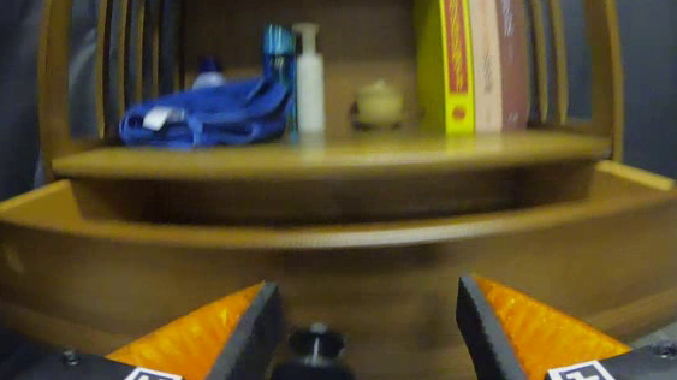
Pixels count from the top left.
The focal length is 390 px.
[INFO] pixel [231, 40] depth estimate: 64 cm
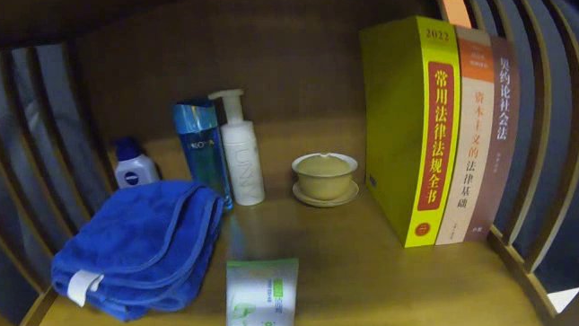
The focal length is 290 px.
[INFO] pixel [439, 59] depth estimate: 22 cm
